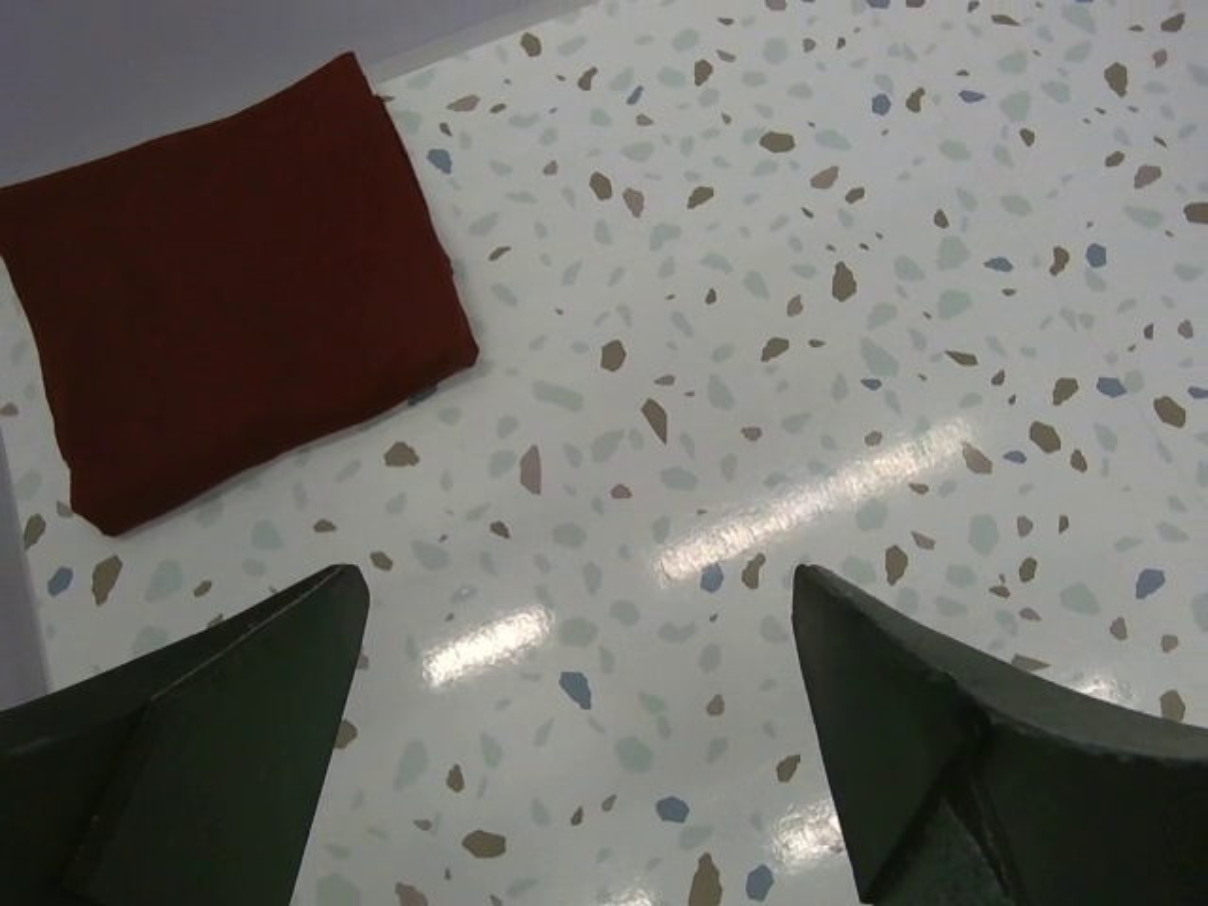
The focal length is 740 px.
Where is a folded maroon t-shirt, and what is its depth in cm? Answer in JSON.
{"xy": [229, 284], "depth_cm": 41.8}
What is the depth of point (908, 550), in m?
0.384
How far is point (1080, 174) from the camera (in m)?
0.439
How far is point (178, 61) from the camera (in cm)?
44.4
